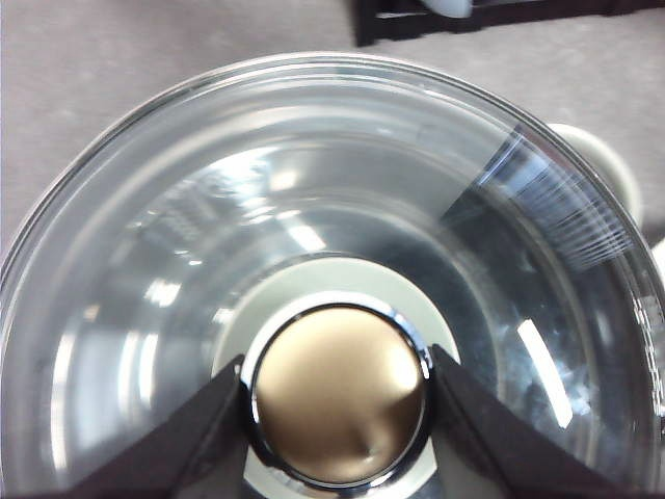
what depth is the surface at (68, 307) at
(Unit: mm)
180 mm
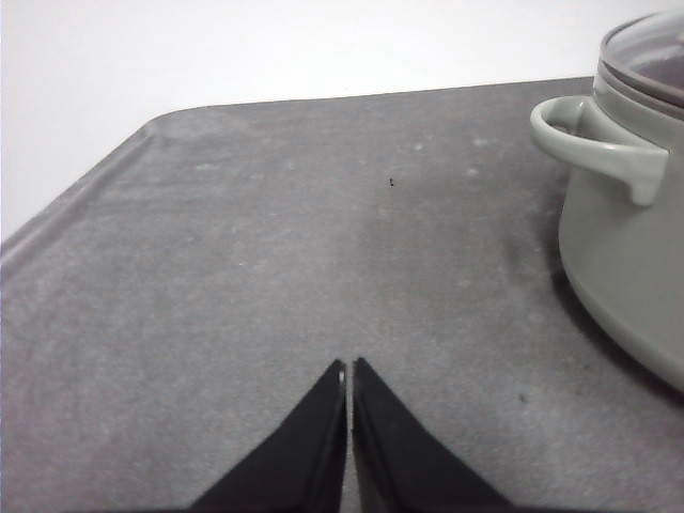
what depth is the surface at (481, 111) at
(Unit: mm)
612 mm
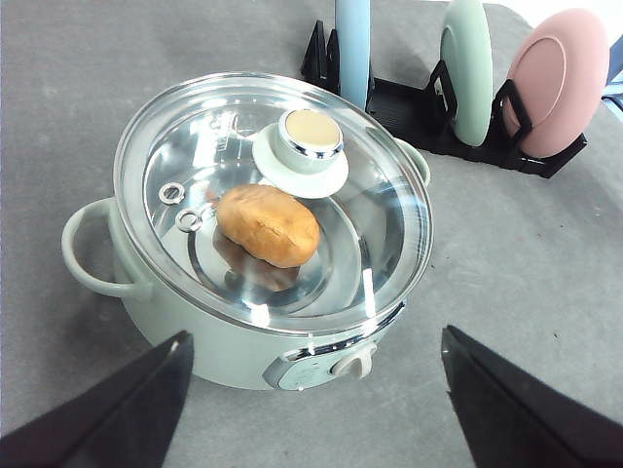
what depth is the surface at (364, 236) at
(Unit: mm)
446 mm
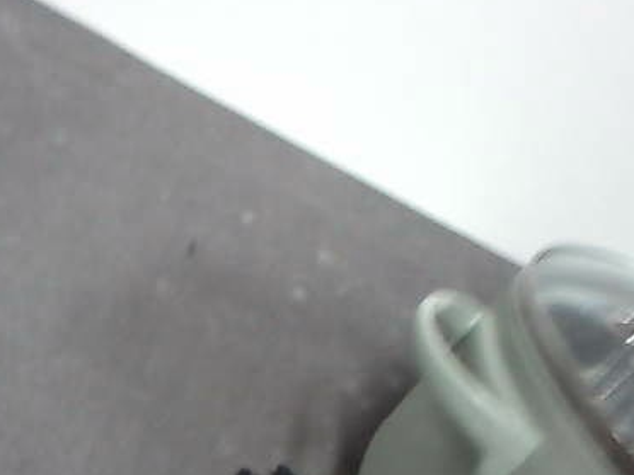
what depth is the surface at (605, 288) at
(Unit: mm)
376 mm
